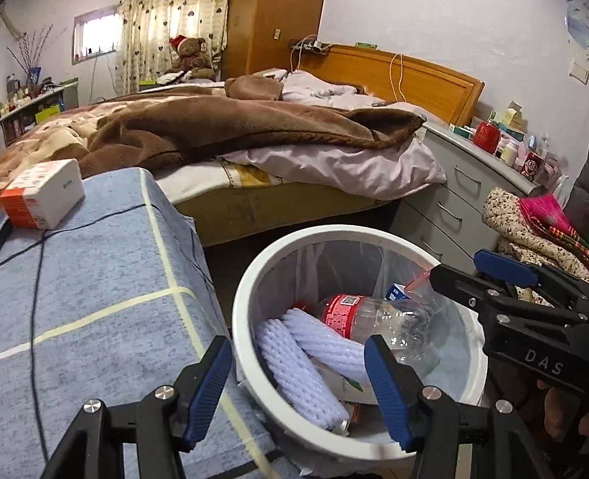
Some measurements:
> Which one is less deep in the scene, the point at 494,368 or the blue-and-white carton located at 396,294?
the blue-and-white carton located at 396,294
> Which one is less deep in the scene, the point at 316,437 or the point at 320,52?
the point at 316,437
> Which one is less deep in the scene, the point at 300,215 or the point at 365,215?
the point at 300,215
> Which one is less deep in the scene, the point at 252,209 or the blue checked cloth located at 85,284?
the blue checked cloth located at 85,284
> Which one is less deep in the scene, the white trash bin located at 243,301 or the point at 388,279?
the white trash bin located at 243,301
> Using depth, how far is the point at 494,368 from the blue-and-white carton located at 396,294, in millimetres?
roughly 836mm
